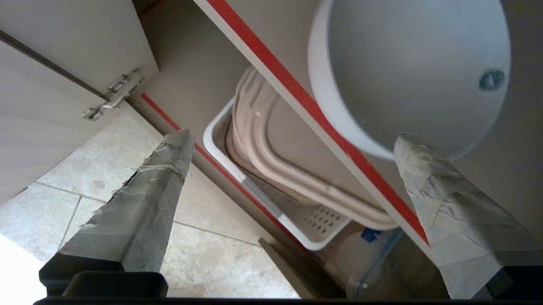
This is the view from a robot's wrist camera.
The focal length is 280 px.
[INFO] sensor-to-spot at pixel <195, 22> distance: 56 centimeters
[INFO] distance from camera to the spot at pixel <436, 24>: 16 centimeters
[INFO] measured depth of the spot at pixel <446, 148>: 15 centimeters
